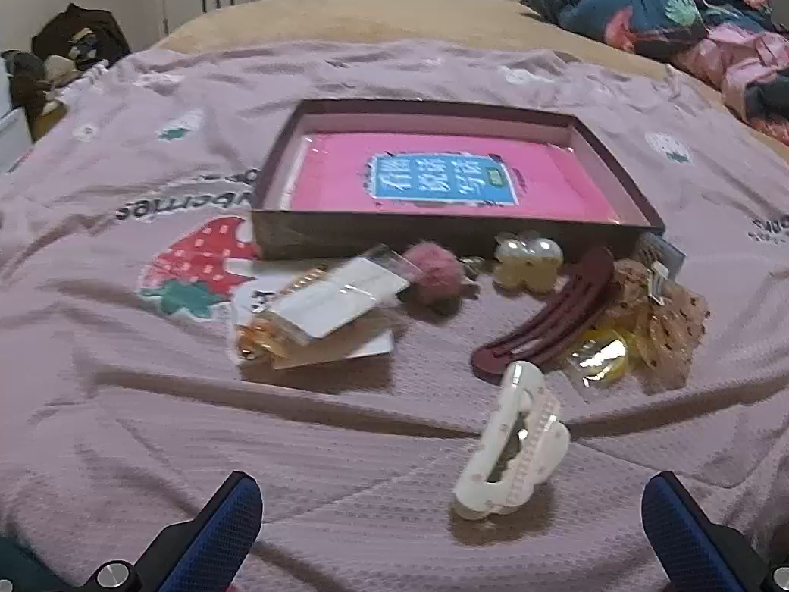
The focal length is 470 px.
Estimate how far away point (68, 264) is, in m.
0.276
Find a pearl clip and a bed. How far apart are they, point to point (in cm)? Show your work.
Pearl clip: at (526, 259), depth: about 29.0 cm
Bed: at (526, 32), depth: about 99.4 cm
Difference in the image plane: about 78.3 cm
Depth difference = 99.4 - 29.0 = 70.4 cm
Total distance = sqrt(difference in the image plane^2 + depth difference^2) = sqrt(78.3^2 + 70.4^2) = 105.3 cm
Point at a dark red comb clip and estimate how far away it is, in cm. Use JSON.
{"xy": [549, 316], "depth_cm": 27.3}
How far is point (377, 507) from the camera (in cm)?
20.2
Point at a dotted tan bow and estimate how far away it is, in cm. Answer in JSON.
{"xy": [670, 316], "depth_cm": 26.0}
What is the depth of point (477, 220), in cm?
29.7
